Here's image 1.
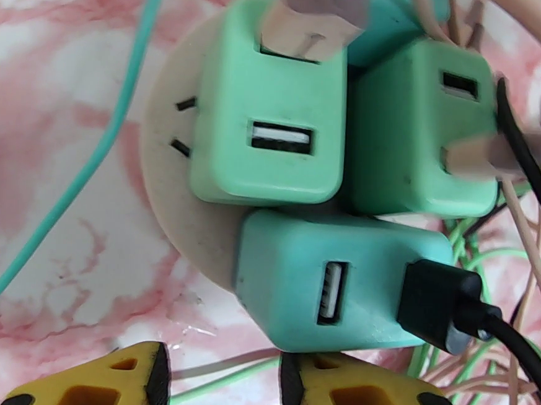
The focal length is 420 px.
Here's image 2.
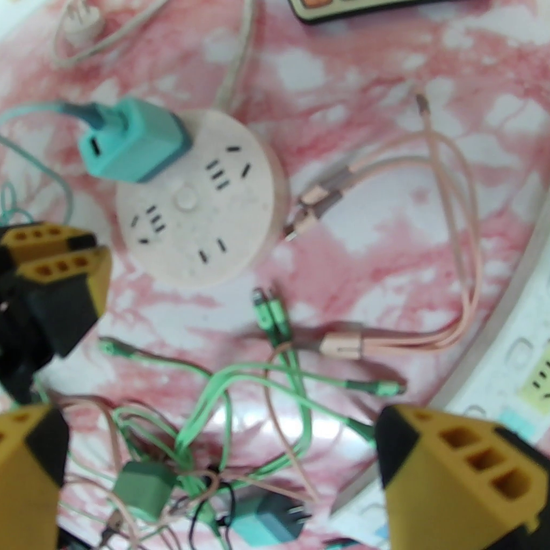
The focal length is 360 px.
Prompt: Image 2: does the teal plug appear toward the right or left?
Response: Left

